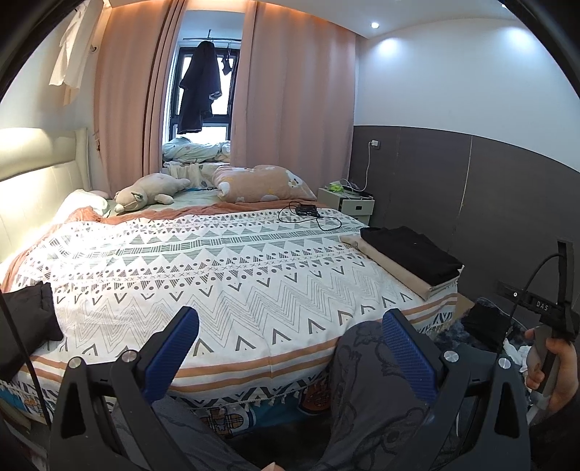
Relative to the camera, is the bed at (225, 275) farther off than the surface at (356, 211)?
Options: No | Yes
No
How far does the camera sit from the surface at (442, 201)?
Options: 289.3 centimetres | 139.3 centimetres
139.3 centimetres
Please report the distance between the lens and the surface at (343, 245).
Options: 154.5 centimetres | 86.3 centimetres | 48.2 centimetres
86.3 centimetres
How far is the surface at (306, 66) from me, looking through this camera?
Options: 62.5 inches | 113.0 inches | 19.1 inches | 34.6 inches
62.5 inches
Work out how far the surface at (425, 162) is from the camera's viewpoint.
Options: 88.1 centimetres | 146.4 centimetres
146.4 centimetres
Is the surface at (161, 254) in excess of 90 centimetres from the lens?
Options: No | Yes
No
